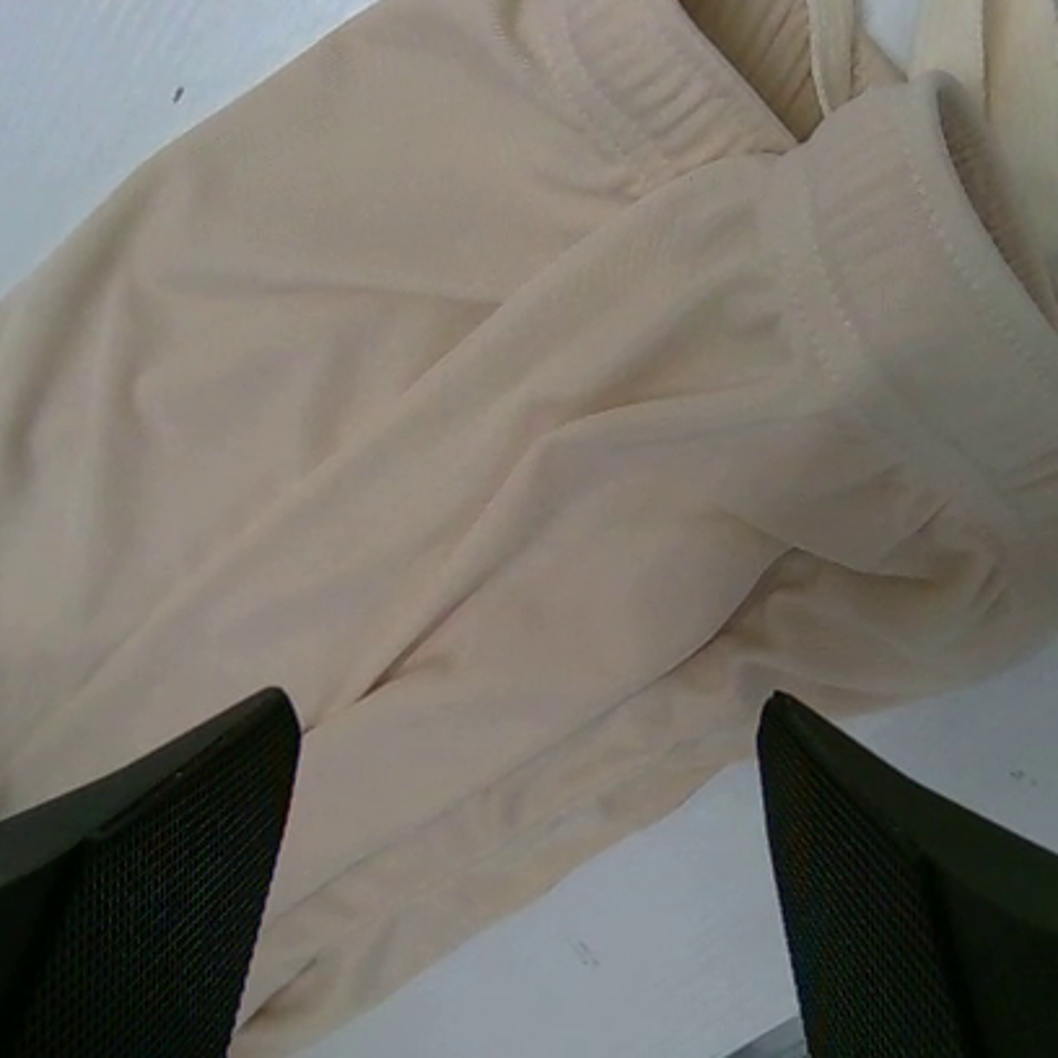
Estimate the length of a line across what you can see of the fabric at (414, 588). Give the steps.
Actual size ≈ 22.8 cm
Edges: (179, 141), (564, 873)
Size in the image = √((564 - 179)² + (873 - 141)²) = 827 px
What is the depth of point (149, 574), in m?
0.31
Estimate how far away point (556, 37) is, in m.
0.21
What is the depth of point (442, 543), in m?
0.27
